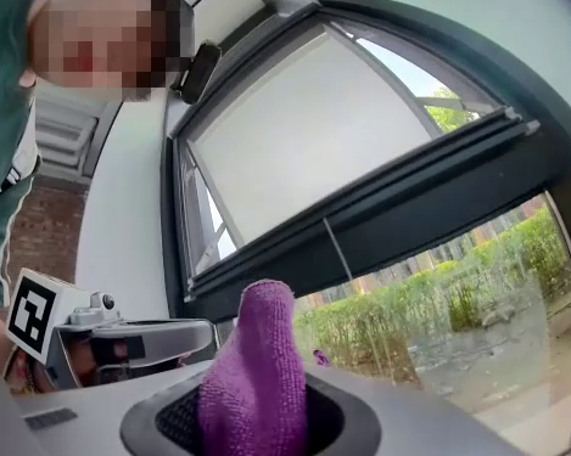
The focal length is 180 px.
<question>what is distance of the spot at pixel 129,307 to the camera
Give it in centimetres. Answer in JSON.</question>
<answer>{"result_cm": 29.8}</answer>
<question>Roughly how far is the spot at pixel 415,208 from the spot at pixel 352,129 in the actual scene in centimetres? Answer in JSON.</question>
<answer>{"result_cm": 39.6}</answer>
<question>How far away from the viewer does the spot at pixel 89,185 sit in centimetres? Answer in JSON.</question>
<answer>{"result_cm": 34.2}</answer>
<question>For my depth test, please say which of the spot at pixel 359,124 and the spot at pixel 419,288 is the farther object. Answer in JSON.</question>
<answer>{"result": "spot at pixel 359,124"}</answer>
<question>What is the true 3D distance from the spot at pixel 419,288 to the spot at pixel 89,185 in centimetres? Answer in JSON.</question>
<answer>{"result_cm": 79.4}</answer>
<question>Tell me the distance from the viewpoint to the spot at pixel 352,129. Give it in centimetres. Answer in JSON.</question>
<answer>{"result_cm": 53.4}</answer>
